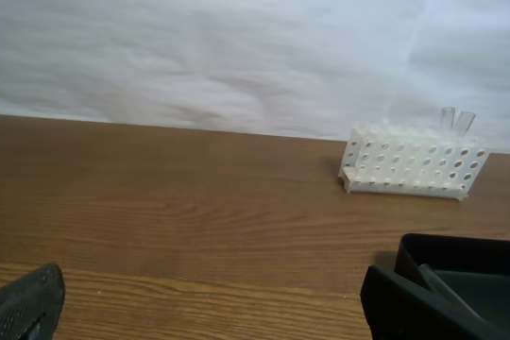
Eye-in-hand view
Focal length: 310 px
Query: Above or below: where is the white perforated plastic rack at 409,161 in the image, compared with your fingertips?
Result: Above.
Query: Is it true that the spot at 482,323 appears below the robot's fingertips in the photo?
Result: Yes.
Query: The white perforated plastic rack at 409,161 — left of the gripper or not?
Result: No.
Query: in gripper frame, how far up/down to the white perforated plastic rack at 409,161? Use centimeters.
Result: down: 10.9
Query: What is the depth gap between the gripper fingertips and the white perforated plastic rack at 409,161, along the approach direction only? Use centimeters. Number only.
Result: 34.4
